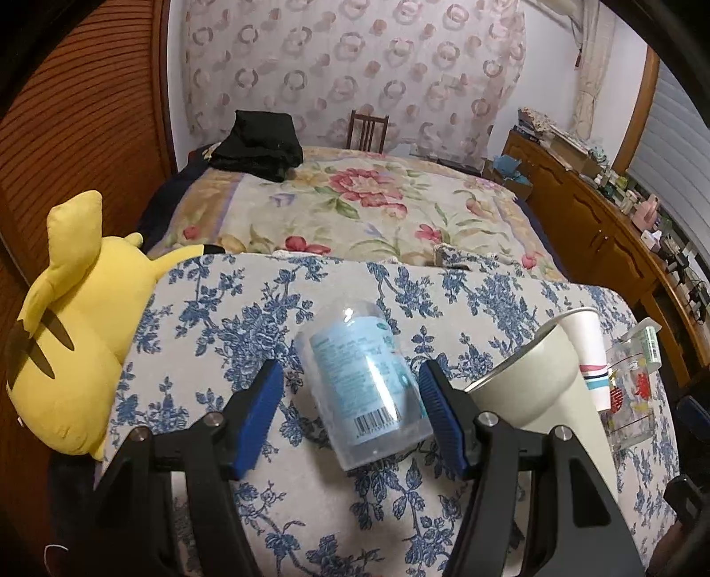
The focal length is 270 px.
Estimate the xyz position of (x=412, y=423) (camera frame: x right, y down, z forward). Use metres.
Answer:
(0.027, 0.058, 0.111)

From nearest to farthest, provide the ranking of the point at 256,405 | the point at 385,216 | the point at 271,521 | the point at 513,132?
the point at 256,405, the point at 271,521, the point at 385,216, the point at 513,132

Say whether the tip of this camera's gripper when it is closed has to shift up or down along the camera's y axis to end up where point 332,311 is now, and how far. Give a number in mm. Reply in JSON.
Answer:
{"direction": "up", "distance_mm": 26}

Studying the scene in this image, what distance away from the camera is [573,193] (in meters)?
1.098

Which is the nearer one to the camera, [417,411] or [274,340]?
[417,411]

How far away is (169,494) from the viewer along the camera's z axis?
5.3 centimetres

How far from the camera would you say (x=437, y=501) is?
0.126m

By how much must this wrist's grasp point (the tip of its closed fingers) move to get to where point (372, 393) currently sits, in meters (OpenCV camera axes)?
(0.009, 0.010, -0.014)

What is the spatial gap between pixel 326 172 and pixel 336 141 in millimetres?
928

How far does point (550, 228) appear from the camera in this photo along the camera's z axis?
131.9 centimetres

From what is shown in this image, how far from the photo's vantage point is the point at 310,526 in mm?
110

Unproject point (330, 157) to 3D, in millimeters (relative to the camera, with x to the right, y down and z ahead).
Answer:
(-93, -581, 1047)

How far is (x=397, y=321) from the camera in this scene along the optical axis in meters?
0.212

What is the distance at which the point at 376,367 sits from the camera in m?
0.125

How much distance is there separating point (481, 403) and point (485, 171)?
1964 mm

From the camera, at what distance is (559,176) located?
1.190 meters

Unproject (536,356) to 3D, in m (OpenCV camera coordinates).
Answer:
(0.083, 0.028, 0.101)

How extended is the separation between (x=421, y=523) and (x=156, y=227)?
0.758 metres

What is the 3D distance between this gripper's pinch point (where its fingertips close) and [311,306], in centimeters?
8.9

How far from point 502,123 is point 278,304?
2204 millimetres

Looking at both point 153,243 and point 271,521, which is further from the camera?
point 153,243

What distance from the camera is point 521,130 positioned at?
1.471m

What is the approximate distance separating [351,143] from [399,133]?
34.0 centimetres

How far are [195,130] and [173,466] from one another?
2.101 metres

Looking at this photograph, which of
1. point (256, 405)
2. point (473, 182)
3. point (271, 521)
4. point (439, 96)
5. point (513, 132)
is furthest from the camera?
point (513, 132)

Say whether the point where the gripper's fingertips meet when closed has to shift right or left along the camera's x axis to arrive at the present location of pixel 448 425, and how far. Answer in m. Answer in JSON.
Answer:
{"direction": "right", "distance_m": 0.032}

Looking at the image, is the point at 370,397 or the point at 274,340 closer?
the point at 370,397
